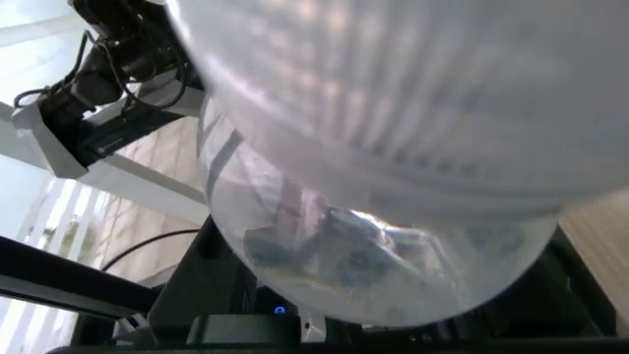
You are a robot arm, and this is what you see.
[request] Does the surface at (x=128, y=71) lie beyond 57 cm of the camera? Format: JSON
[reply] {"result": false}
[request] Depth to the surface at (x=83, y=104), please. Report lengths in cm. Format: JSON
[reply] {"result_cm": 46.8}
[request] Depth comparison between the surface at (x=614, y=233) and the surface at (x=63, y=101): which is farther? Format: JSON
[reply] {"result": "surface at (x=63, y=101)"}
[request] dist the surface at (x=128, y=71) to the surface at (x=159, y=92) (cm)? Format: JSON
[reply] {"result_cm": 4.7}
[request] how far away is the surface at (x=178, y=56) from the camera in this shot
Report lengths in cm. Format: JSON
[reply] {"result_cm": 44.8}
